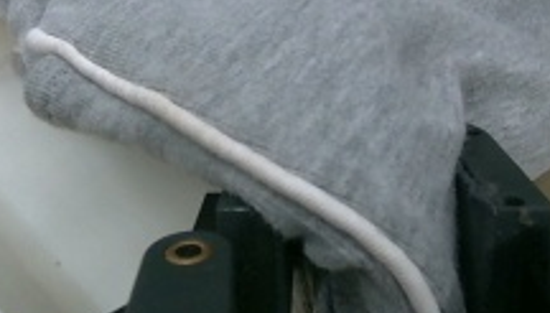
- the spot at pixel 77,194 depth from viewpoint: 0.19 m
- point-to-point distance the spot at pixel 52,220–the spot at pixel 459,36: 0.14 m
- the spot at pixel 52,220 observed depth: 0.18 m
